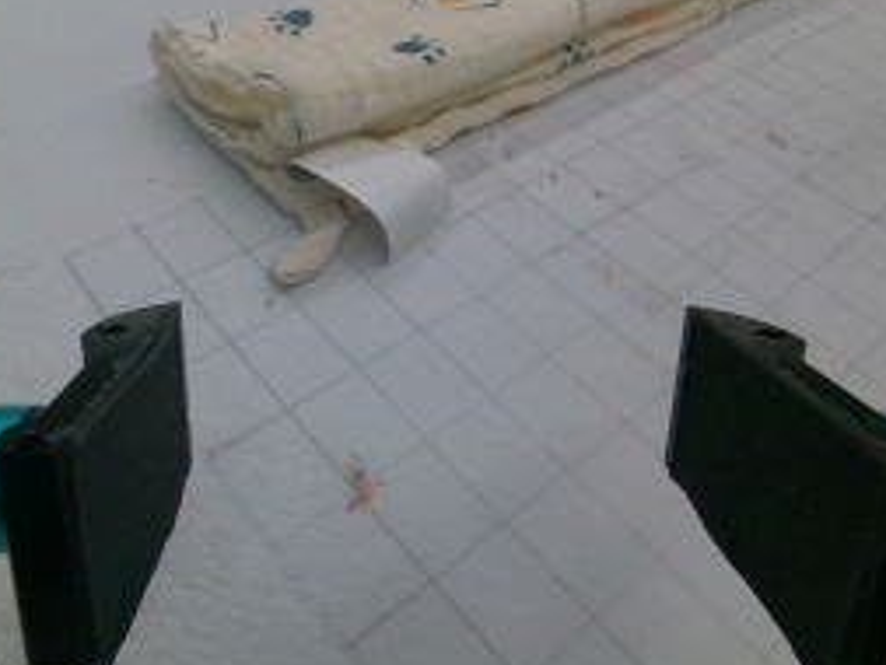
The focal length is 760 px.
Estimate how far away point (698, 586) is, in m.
0.147
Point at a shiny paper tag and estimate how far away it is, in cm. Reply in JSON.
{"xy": [379, 194], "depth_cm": 19.5}
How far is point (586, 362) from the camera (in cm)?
18.2
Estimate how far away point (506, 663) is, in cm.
13.6
